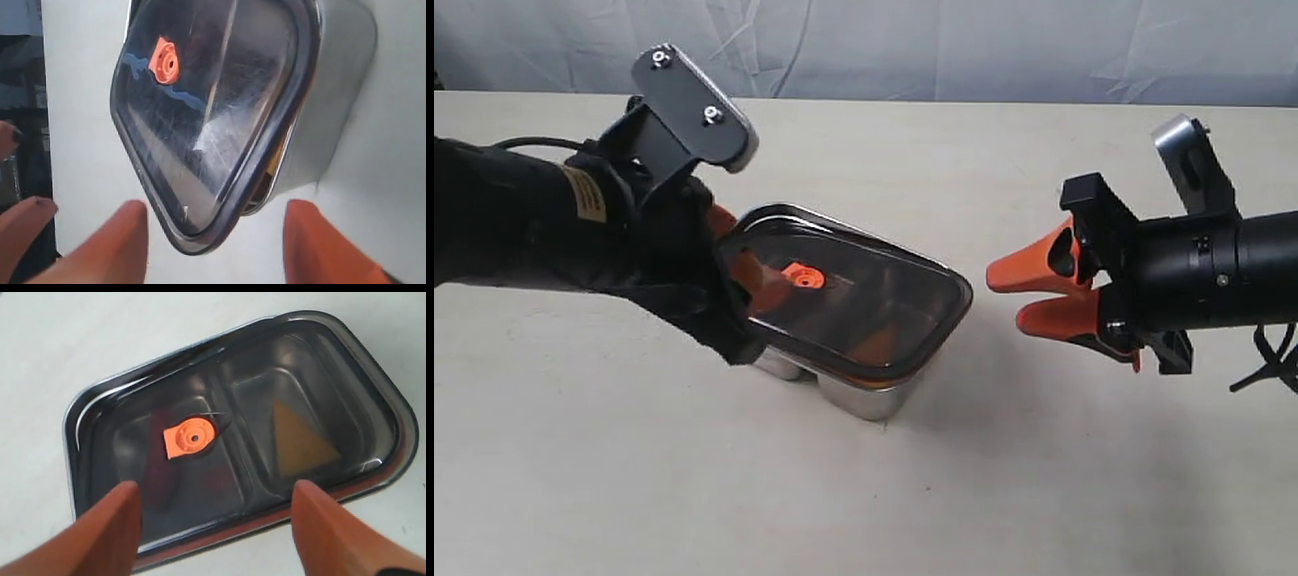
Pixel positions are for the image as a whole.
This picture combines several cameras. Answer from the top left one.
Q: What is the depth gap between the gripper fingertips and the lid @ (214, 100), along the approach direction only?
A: Approximately 4.7 in.
